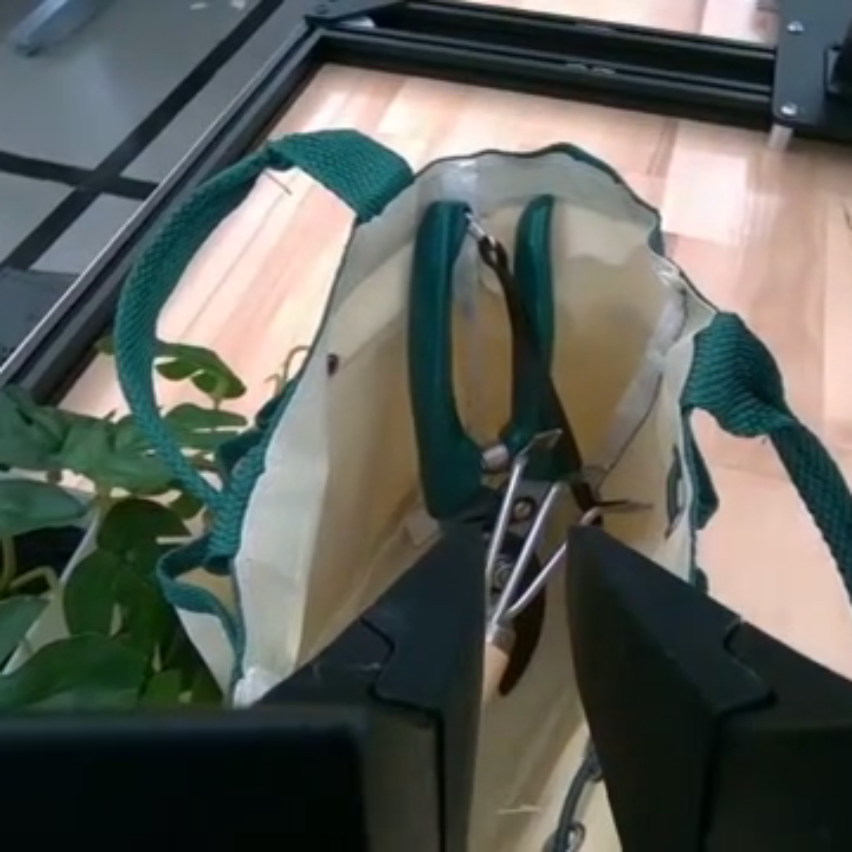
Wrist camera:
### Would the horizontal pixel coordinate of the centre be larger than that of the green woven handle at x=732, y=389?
No.

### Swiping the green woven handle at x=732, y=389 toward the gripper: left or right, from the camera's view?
Left.

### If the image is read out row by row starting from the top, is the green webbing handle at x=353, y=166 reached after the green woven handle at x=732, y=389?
No.

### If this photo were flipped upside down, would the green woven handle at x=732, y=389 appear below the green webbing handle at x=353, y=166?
No.

